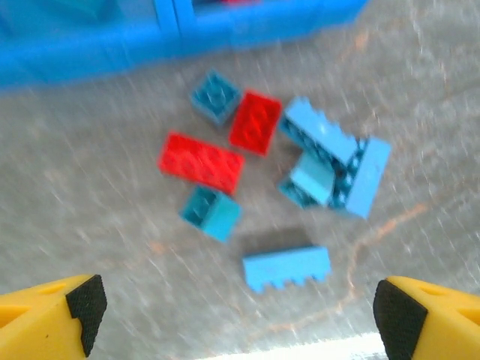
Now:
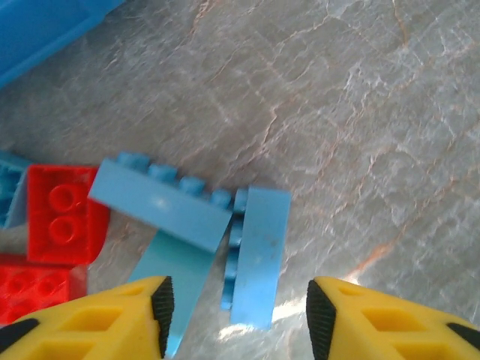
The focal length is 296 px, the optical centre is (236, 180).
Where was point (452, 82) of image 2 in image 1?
[469, 126]
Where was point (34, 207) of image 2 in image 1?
[241, 114]
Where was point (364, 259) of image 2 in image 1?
[410, 210]
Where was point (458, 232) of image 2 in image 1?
[464, 209]
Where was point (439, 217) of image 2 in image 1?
[454, 197]
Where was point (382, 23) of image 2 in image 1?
[438, 86]
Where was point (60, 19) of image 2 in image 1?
[296, 26]
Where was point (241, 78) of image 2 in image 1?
[360, 90]
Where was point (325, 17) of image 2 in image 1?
[409, 74]
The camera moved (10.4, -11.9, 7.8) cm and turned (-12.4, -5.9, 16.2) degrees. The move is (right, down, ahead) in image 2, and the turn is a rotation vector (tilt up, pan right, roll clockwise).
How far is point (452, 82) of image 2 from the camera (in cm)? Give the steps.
Same point in image 1: (469, 126)
Lens distortion: small
Without the rotation = (469, 126) rotated by (12.4, 5.9, -16.2) degrees = (510, -35)
Parallax in y = -35 − 82 = -117 px
Pixels from centre = -35 − 180 = -215 px
Depth = (focal length × move down − pixels from centre × move ahead) ÷ parallax = (296 × (-11.9) − (-215) × 7.8) ÷ (-117) = (-3522.4 − (-1677)) ÷ (-117) = -1845.4 ÷ (-117) = 15.8 cm
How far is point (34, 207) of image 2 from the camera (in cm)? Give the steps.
Same point in image 1: (241, 114)
Lens distortion: small
Without the rotation = (241, 114) rotated by (12.4, 5.9, -16.2) degrees = (243, 39)
Parallax in x = 243 − 34 = 209 px
Pixels from centre = 243 − 236 = 7 px
Depth = (focal length × move right − pixels from centre × move ahead) ÷ parallax = (296 × 10.4 − 7 × 7.8) ÷ 209 = (3078.4 − 54.6) ÷ 209 = 3023.8 ÷ 209 = 14.5 cm
